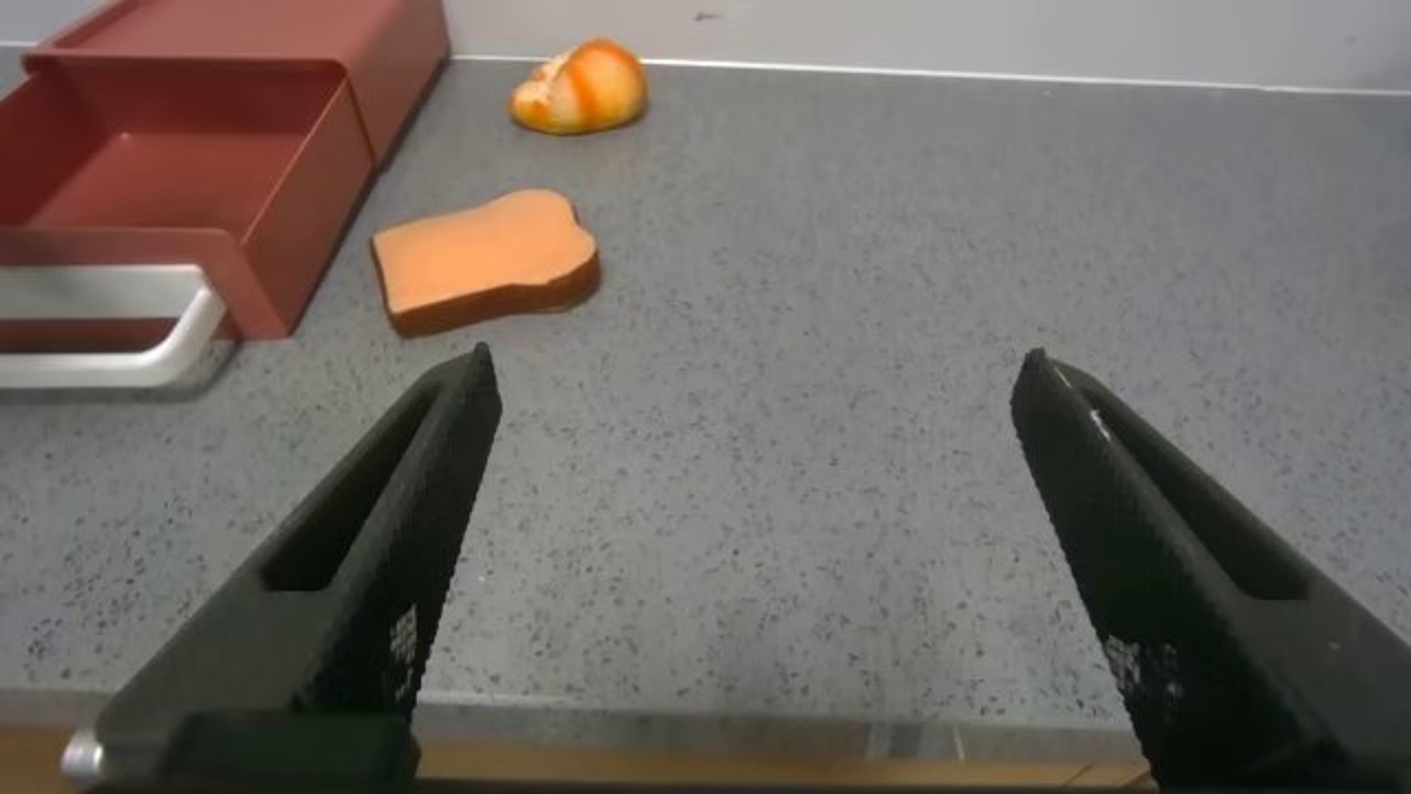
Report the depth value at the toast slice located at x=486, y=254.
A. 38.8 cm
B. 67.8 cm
A

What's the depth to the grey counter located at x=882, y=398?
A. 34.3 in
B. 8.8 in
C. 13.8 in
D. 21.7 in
C

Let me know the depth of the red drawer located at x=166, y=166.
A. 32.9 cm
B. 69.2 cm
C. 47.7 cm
C

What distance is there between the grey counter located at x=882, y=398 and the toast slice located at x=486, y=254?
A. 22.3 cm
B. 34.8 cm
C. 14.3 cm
A

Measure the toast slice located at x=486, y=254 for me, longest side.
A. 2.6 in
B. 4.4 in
B

